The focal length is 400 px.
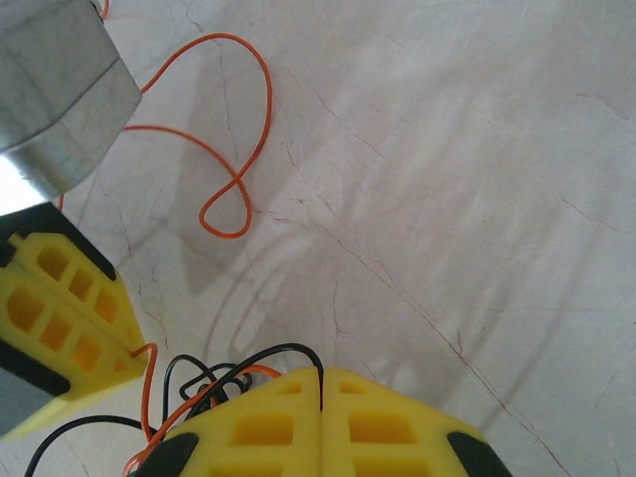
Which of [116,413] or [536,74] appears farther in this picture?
[116,413]

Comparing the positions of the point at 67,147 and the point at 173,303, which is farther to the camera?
the point at 173,303

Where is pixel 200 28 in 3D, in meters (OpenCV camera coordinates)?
(-0.058, -0.102, 0.193)

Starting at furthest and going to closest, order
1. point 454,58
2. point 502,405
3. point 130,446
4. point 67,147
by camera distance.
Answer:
point 130,446 → point 454,58 → point 502,405 → point 67,147

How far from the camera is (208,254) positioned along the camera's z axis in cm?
16.3

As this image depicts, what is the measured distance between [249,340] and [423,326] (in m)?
0.064

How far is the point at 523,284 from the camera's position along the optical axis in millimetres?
114

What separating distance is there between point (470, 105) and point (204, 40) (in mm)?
131

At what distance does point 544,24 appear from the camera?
0.126 metres

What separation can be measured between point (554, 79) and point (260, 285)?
0.389ft

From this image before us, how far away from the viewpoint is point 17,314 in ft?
0.340

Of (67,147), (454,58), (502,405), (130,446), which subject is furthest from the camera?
(130,446)

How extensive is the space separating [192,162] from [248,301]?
70mm

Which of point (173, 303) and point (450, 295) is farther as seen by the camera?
point (173, 303)

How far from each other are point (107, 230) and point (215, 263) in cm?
6.9

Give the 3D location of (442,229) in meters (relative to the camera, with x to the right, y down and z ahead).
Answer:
(0.039, -0.003, 0.127)

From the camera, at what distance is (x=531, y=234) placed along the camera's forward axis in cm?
11.6

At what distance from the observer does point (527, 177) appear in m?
0.120

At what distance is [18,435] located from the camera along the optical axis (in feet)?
0.379

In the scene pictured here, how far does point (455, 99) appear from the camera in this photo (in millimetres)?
134

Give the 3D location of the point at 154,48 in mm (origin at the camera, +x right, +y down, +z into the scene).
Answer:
(-84, -98, 203)

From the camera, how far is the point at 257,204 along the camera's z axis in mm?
158

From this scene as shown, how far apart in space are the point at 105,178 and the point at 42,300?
104mm
